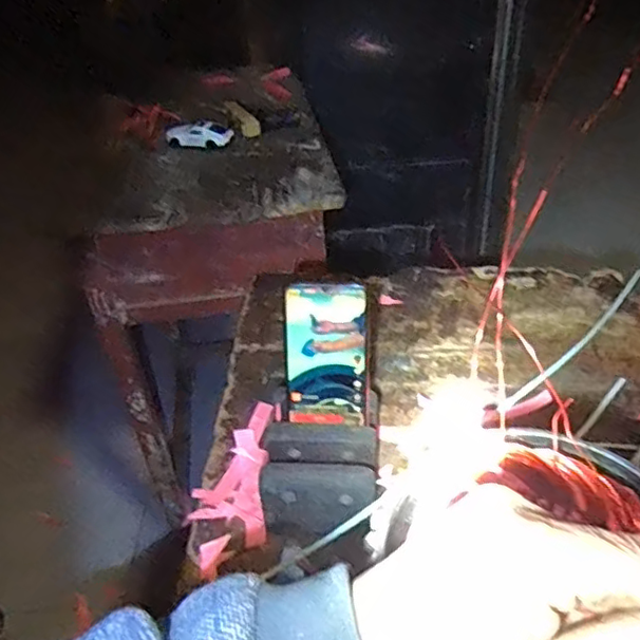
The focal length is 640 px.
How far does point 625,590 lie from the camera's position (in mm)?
206

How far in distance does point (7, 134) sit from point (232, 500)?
0.914 metres

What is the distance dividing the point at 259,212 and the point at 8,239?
88.0 centimetres

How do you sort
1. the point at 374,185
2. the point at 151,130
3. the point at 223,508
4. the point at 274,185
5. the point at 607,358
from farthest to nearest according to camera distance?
the point at 374,185 → the point at 151,130 → the point at 274,185 → the point at 607,358 → the point at 223,508

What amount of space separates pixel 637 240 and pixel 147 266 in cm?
158.6

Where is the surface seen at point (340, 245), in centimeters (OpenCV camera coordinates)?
(4.3, -15.7, 134.2)

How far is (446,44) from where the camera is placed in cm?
119.7

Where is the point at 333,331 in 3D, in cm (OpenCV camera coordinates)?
(1.2, 1.0, 58.0)

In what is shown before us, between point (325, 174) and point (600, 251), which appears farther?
point (600, 251)

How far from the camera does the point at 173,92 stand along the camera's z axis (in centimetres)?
131.8

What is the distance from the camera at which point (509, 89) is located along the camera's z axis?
3.742 ft

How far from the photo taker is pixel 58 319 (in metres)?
1.589

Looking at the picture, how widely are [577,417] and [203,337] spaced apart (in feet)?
3.409

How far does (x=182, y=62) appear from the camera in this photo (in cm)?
130.4

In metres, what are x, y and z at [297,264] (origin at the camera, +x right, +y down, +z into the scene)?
(-0.033, -0.080, 0.914)

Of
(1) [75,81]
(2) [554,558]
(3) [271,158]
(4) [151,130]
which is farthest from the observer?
(1) [75,81]

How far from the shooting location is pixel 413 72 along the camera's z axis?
1230mm

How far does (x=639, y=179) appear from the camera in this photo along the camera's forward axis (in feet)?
6.347

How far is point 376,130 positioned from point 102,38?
0.543 meters

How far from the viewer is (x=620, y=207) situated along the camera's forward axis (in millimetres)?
1950

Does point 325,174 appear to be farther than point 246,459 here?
Yes

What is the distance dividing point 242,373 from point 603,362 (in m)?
0.425

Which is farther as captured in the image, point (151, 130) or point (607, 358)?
point (151, 130)
